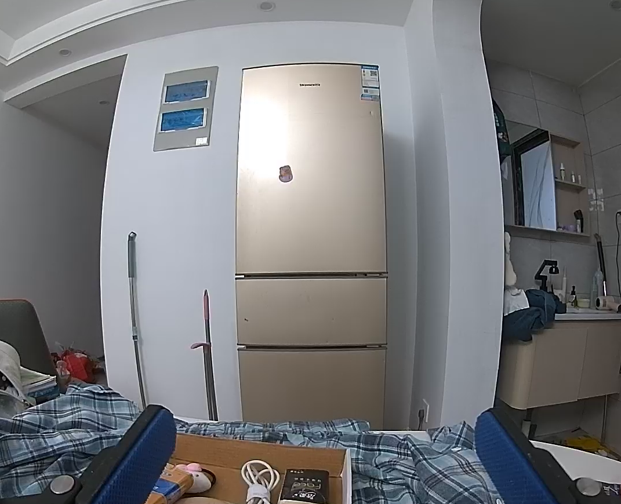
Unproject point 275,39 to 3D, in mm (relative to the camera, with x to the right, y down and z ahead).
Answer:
(-210, -1251, 1804)

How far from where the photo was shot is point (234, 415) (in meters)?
1.669

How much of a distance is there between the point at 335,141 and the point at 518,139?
1.227m

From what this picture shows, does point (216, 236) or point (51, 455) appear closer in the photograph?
point (51, 455)

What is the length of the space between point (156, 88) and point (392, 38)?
1385 millimetres

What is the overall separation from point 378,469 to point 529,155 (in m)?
2.100

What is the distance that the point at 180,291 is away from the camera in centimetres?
172.3

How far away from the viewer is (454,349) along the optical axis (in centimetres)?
125.1

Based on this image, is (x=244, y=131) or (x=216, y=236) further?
(x=216, y=236)

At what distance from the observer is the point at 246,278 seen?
3.980 ft

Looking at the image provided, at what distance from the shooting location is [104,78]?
210.1 cm

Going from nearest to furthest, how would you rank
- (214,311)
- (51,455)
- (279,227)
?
(51,455), (279,227), (214,311)

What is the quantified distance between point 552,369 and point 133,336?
6.719 ft

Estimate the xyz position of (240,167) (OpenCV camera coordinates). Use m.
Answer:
(-0.249, -0.305, 1.236)

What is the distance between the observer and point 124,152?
5.862 feet

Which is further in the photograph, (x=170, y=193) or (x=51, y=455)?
(x=170, y=193)

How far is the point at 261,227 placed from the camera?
4.003ft

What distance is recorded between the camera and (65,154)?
2.816 m

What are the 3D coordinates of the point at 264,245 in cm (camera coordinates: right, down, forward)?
(-15.6, -2.2, 121.6)

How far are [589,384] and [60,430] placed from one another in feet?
6.206

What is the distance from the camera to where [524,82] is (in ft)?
5.719

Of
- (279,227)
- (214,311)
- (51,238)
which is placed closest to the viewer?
(279,227)

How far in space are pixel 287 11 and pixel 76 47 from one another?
1.379 meters
